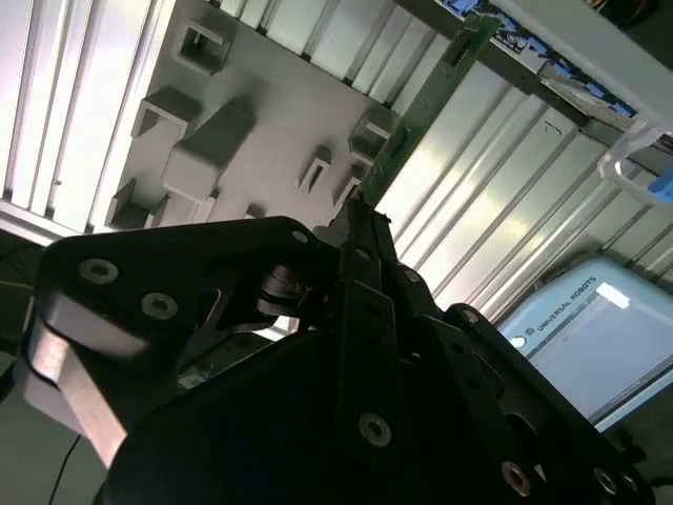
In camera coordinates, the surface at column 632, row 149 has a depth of 9.3 inches.
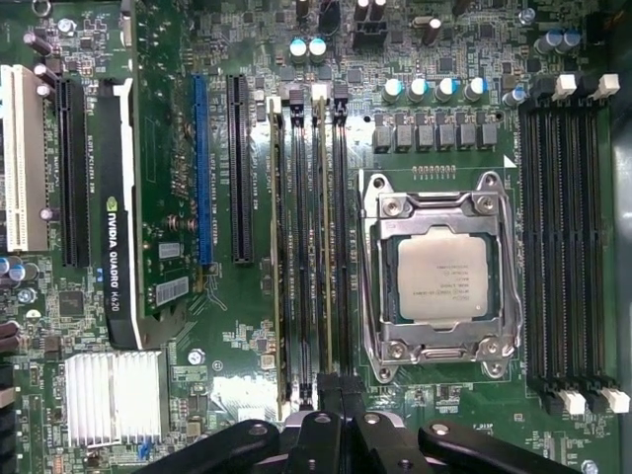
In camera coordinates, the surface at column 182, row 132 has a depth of 6.4 inches.
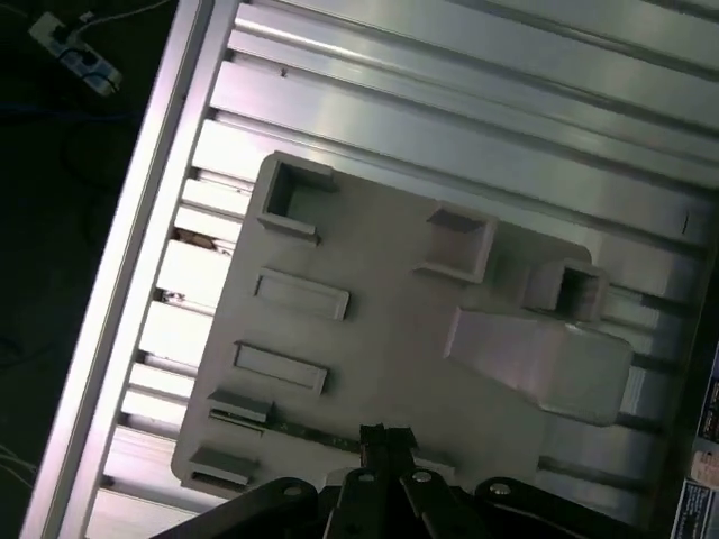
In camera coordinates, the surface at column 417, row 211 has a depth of 10.9 inches.
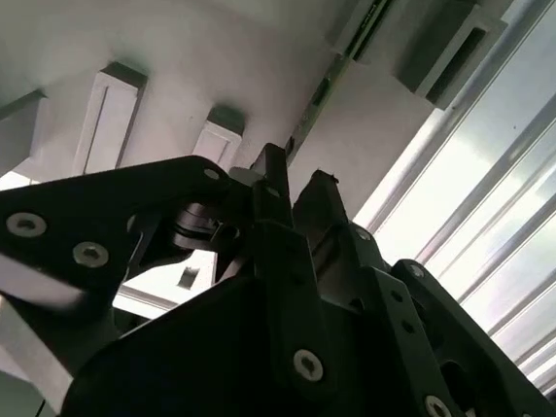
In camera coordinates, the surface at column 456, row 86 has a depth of 5.7 inches.
